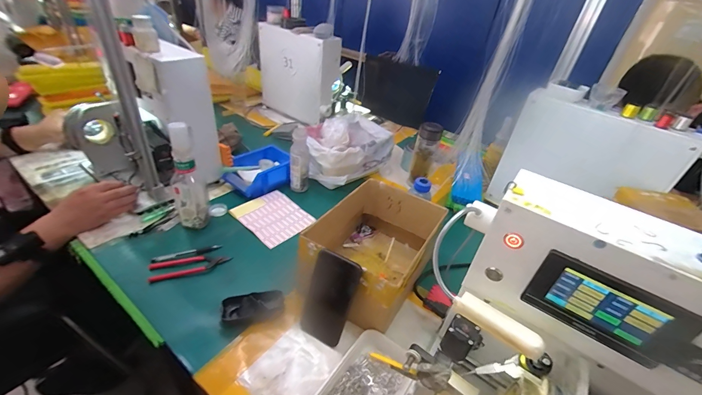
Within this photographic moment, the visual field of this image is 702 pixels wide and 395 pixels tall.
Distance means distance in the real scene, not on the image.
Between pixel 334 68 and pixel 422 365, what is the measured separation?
1098 mm

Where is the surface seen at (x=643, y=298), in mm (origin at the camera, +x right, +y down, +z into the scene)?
(286, 98, 307)

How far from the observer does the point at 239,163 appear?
0.935 metres

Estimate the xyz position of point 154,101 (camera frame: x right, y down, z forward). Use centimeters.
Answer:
(-48.2, -23.6, 77.0)

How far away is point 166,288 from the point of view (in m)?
0.583

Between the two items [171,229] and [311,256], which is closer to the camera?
[311,256]

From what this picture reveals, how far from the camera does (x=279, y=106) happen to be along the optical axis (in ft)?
4.754

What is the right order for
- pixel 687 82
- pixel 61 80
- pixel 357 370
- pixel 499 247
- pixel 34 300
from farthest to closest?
pixel 61 80, pixel 687 82, pixel 34 300, pixel 357 370, pixel 499 247

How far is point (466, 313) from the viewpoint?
325mm

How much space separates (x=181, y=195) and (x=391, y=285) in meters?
0.498

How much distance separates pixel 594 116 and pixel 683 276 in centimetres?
56.0

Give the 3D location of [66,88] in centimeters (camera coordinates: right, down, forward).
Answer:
(-99.8, -38.2, 110.2)

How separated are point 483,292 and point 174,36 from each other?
1.856 meters

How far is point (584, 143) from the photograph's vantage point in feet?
2.419

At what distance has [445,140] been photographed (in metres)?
0.947

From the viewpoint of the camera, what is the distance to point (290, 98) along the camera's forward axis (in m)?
1.400

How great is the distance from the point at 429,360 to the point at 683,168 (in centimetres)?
65.6

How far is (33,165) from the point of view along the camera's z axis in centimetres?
85.6

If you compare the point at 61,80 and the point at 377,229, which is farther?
the point at 61,80

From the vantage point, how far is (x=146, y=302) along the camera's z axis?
1.823 ft

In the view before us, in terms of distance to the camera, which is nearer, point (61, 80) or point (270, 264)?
point (270, 264)

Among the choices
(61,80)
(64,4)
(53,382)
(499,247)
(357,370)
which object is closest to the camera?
(499,247)

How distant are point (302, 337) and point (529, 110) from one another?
747 millimetres
